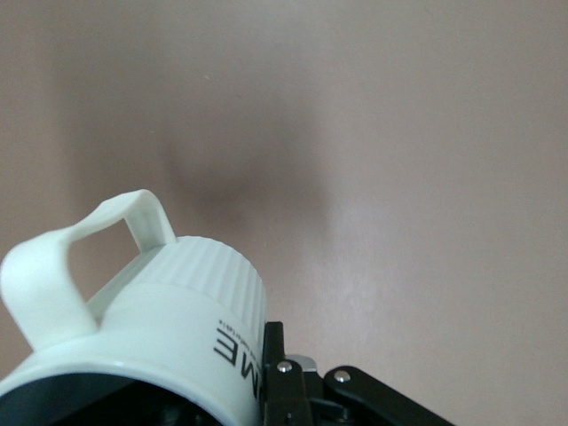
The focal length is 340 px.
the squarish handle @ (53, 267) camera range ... 10 centimeters.
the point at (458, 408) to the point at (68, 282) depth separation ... 24 centimeters.
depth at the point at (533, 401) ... 33 centimeters.
